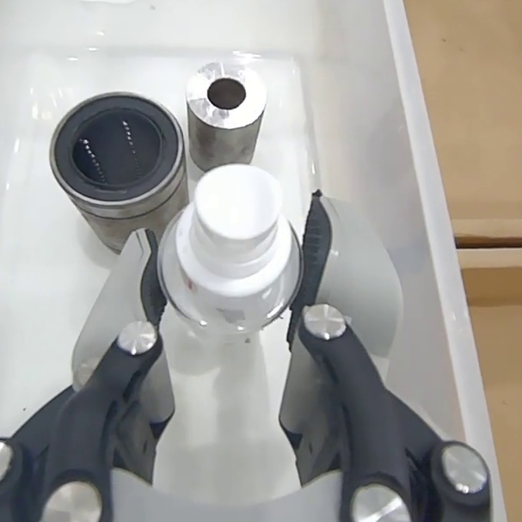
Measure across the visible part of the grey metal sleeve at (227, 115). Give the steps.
Real span ≈ 3.5 cm
Edge pixels: (187, 117), (263, 114)
Span in pixels = √((263 - 187)² + (117 - 114)²) = 76 px
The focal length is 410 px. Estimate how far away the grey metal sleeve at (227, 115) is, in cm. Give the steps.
Depth = focal length × real span / span in pixels = 410 × 3.5 / 76 = 18.9 cm
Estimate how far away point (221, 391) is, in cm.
19.9
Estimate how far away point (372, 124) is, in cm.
16.9
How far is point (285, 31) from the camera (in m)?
0.248
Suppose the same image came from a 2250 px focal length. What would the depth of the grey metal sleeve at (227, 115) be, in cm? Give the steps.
Depth = focal length × real span / span in pixels = 2250 × 3.5 / 76 = 103.6 cm
